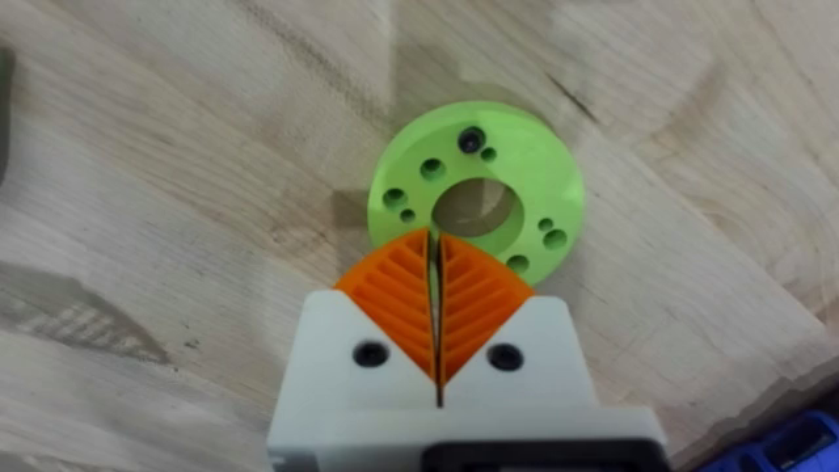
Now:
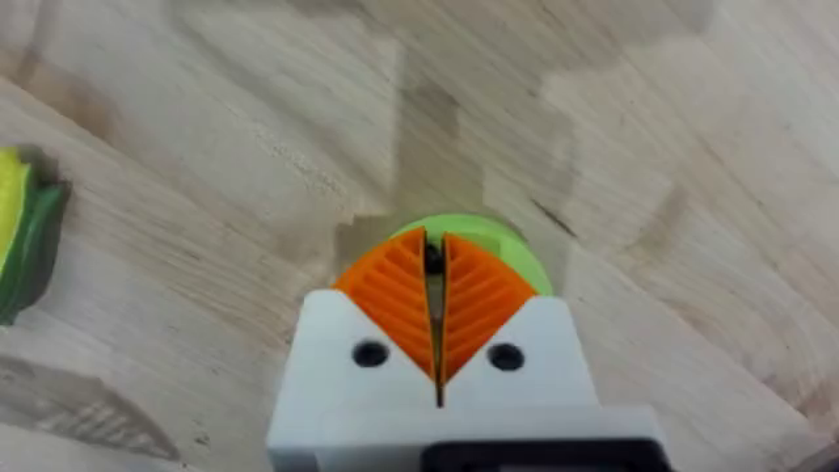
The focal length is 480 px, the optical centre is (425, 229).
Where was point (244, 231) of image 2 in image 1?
[220, 112]
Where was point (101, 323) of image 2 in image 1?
[70, 218]
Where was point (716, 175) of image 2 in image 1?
[764, 47]
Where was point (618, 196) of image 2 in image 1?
[648, 72]
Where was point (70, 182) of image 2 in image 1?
[11, 50]
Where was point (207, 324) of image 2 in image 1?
[187, 220]
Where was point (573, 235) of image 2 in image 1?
[594, 120]
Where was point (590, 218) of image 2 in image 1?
[614, 99]
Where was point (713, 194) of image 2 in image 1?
[758, 71]
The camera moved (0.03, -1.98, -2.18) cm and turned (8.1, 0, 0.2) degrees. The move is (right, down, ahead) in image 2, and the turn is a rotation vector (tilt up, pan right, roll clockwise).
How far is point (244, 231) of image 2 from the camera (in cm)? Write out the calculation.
Same point in image 1: (220, 112)
Lens distortion: small
With the camera's turn undone = (220, 112) rotated by (-8.1, 0, -0.2) degrees = (225, 183)
Parallax in y = 183 - 231 = -48 px
Pixels from centre = 183 - 229 = -46 px
Depth = (focal length × move down - pixels from centre × move ahead) / parallax = (480 × (-1.98) - (-46) × (-2.18)) / (-48) = (-950.4 - 100.28) / (-48) = -1050.68 / (-48) = 21.9 cm
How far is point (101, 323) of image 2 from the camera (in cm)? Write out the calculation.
Same point in image 1: (70, 218)
Lens distortion: small
With the camera's turn undone = (70, 218) rotated by (-8.1, 0, -0.2) degrees = (68, 287)
Parallax in y = 287 - 323 = -36 px
Pixels from centre = 287 - 229 = 58 px
Depth = (focal length × move down - pixels from centre × move ahead) / parallax = (480 × (-1.98) - 58 × (-2.18)) / (-36) = (-950.4 - (-126.44)) / (-36) = -823.96 / (-36) = 22.9 cm
